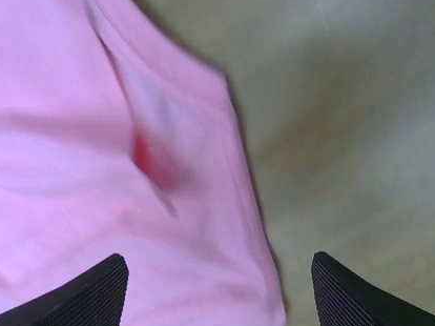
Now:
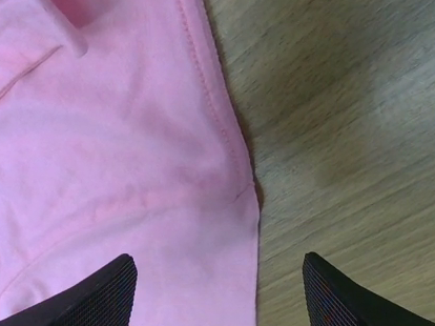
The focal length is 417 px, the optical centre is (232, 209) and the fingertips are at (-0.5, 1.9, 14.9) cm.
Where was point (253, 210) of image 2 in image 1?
[281, 316]
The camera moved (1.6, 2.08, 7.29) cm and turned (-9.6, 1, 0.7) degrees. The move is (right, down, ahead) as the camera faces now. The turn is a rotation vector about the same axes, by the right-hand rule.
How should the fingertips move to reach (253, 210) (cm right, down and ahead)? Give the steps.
In image 1: (281, 316)
Lens distortion: small
Without the rotation = (281, 316) rotated by (9.6, -1, -0.7) degrees = (273, 243)
Parallax in y = 243 − 210 = 33 px
Pixels from centre = 243 − 209 = 34 px
Depth = (focal length × move down − pixels from centre × move ahead) ÷ parallax = (417 × 2.08 − 34 × 7.29) ÷ 33 = (867.36 − 247.86) ÷ 33 = 619.5 ÷ 33 = 18.8 cm
Right of the camera = (x − centre x) × depth ÷ focal length = (253 − 232) × 18.8 ÷ 417 = 0.9 cm
Down from the camera = (y − centre y) × depth ÷ focal length = (210 − 209) × 18.8 ÷ 417 = 0.0 cm
Offset = (right, down, depth) − fingertips = (0.9, 0.0, 18.8) − (-0.5, 1.9, 14.9) = (1.4, -1.9, 3.9) cm
Is that point where the fingertips would close? no
